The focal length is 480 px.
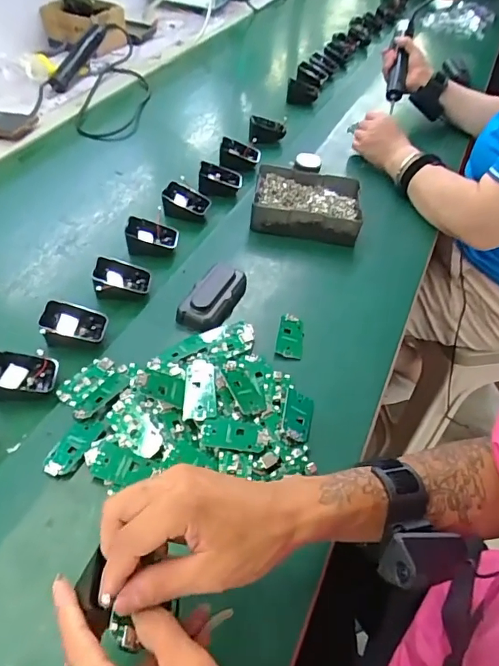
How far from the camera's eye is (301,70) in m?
1.095

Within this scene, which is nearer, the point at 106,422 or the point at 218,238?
the point at 106,422

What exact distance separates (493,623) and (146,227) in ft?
1.890

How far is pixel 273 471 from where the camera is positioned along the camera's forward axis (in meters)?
0.452

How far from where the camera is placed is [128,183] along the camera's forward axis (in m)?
0.776

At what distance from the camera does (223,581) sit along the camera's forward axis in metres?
0.285

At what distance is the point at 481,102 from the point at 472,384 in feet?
1.977

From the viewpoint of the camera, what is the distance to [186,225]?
716 millimetres

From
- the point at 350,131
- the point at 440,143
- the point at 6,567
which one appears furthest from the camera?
the point at 440,143

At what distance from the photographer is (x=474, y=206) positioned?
71.3cm

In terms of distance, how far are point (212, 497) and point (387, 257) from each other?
1.755 feet

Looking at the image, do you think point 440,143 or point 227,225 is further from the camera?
point 440,143

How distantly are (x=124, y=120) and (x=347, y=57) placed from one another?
0.663 metres

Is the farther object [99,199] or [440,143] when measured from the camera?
[440,143]

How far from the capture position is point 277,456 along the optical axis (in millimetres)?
463

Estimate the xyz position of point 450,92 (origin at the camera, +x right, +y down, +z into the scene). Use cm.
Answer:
(41.3, -49.4, 99.0)

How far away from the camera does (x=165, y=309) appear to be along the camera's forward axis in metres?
0.599

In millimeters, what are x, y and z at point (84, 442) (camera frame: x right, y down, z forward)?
(-156, 104, 456)

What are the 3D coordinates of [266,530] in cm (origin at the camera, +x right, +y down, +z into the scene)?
(1.0, 12.1, 29.3)

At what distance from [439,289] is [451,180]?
0.192 m

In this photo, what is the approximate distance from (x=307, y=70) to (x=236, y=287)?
76.8cm

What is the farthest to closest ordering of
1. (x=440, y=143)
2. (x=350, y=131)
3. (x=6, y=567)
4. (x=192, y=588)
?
(x=440, y=143) > (x=350, y=131) > (x=6, y=567) > (x=192, y=588)

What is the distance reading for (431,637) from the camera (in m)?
0.472
